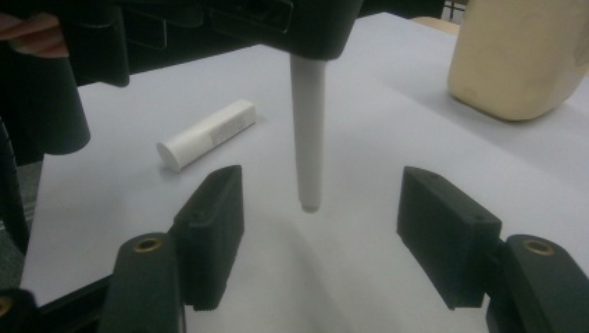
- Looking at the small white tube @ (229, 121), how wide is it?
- 23 mm
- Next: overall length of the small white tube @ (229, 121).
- 90 mm
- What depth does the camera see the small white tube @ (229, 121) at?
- 259 mm
